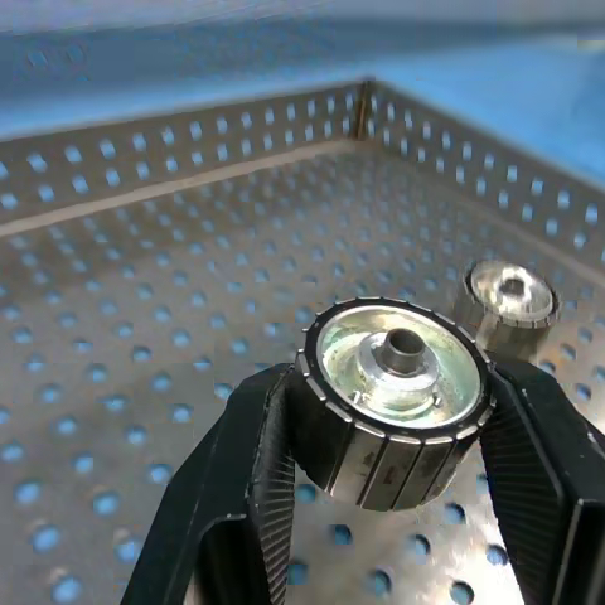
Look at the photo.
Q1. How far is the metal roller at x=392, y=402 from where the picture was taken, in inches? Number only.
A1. 3.5

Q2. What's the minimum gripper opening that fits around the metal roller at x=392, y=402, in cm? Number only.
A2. 3.4

